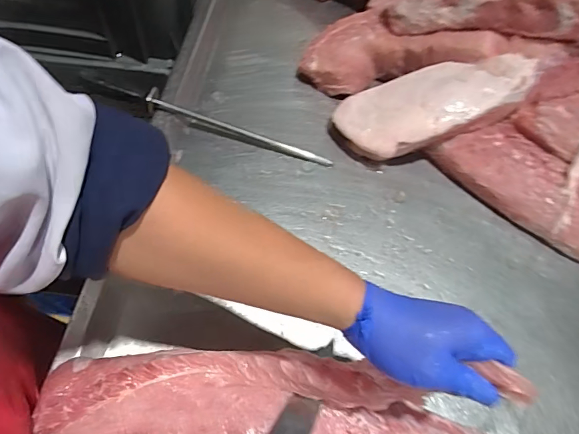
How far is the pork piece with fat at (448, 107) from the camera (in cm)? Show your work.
Edge pixels: (341, 136), (539, 63)
Actual size ≈ 33.0 cm
Size in pixels = √((539 - 341)² + (136 - 63)²) = 211 px
Focal length ≈ 410 px
Depth = focal length × actual size / size in pixels = 410 × 33.0 / 211 = 64.1 cm
